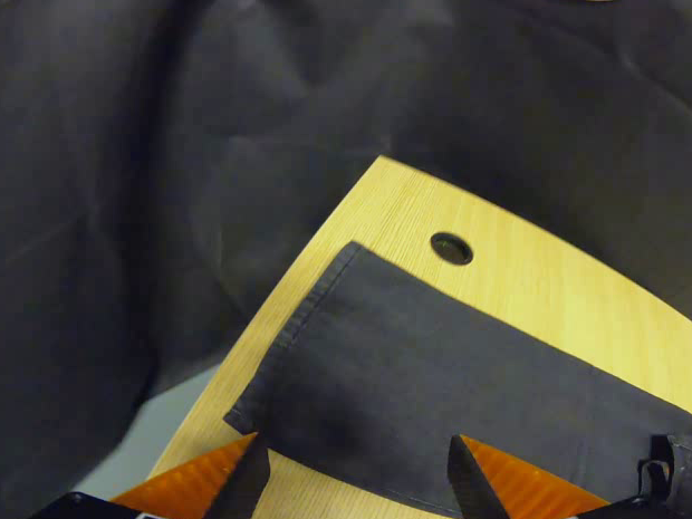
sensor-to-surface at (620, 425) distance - 27.4 cm.
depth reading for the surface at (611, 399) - 29.9 cm.
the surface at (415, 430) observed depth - 25.6 cm.
